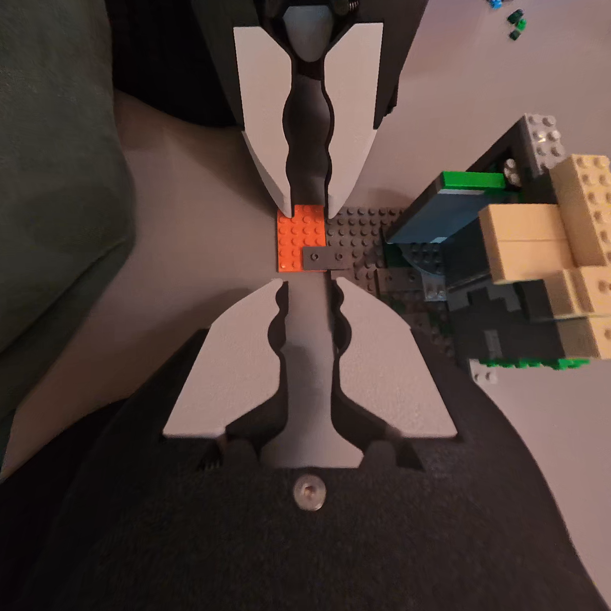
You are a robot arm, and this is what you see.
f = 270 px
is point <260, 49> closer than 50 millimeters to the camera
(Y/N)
N

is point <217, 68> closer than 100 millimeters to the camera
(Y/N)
N

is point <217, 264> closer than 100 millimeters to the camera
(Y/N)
N

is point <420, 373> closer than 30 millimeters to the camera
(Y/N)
N

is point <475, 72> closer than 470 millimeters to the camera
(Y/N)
Y

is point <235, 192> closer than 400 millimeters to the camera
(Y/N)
Y

